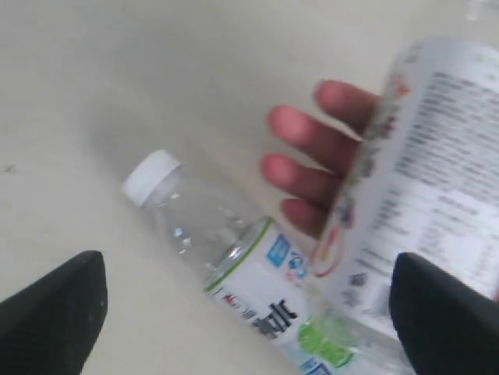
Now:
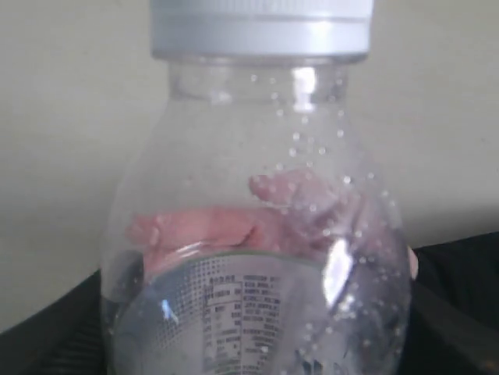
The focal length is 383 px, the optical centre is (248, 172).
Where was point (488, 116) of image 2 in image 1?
out of view
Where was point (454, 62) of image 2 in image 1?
out of view
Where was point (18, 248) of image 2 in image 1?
[104, 71]
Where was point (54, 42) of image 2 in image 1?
out of view
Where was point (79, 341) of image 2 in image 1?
on the gripper
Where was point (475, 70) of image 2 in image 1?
out of view
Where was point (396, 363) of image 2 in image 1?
on the gripper
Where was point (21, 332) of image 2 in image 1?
on the gripper
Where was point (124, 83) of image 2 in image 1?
out of view
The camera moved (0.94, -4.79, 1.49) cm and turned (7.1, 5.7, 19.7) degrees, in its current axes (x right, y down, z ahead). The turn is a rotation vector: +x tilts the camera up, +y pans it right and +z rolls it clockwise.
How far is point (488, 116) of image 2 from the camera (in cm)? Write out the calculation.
Same point in image 1: out of view, so can't triangulate
Depth by eye ≈ 32.8 cm
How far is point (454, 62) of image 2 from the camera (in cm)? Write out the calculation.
Same point in image 1: out of view, so can't triangulate
Depth by eye ≈ 33.1 cm
